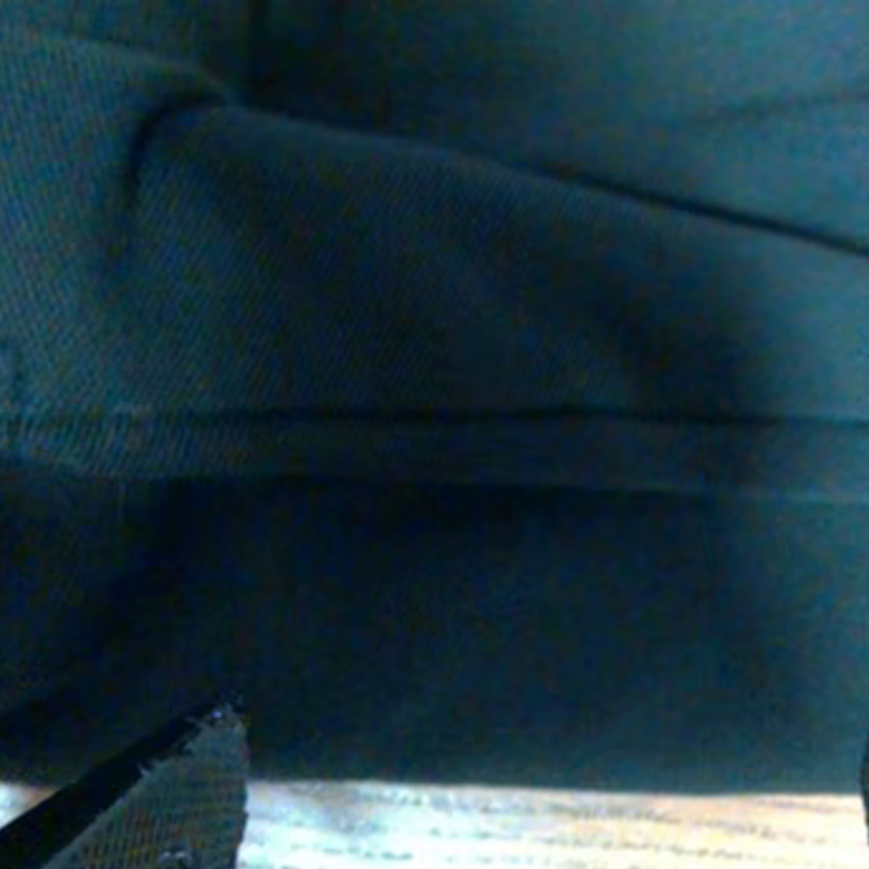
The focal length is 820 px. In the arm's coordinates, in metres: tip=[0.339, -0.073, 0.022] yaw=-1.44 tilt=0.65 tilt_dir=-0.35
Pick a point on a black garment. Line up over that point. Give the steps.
Black garment: pixel (559, 387)
Spot straight below the gripper: (471, 701)
Gap right in the image ≈ 0.011 m
Gap up in the image ≈ 0.047 m
Image right, in the arm's axes = (cos(yaw), sin(yaw)) = (cos(-1.44), sin(-1.44)) = (0.130, -0.991)
Image up, in the arm's axes = (-sin(yaw), cos(yaw)) = (0.991, 0.130)
Move = gap right × image right + gap up × image up = 0.011 × (0.130, -0.991) + 0.047 × (0.991, 0.130) = (0.048, -0.005) m
Goal = tip + move = (0.339, -0.073) + (0.048, -0.005) = (0.387, -0.078) m
Distance to move = √(0.048² + (-0.005)²) = 0.048 m
Lined up before moving (within 0.02 m)? 0.048 ≥ 0.02, so no
